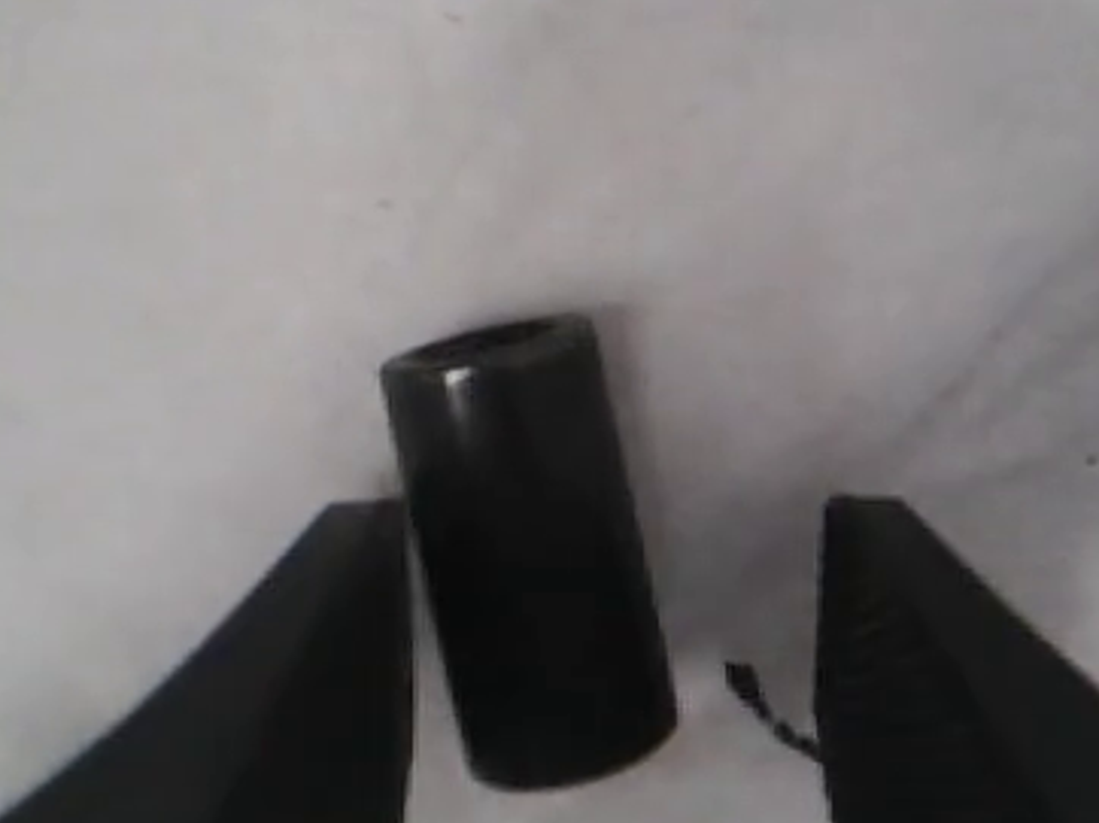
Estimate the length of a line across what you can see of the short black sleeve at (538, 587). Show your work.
Actual size: about 3.8 cm
Opposite edges: (481, 330), (582, 781)
Size in pixels = sqrt((582 - 481)^2 + (781 - 330)^2) = 462 px
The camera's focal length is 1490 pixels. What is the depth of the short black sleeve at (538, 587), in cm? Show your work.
Distance from the camera = focal length * actual size / size in pixels = 1490 * 3.8 / 462 = 12.3 cm
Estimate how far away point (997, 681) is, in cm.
8.7
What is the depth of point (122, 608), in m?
0.135
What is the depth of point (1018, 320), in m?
0.130
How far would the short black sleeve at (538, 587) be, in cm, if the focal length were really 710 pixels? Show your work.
Distance from the camera = focal length * actual size / size in pixels = 710 * 3.8 / 462 = 5.8 cm
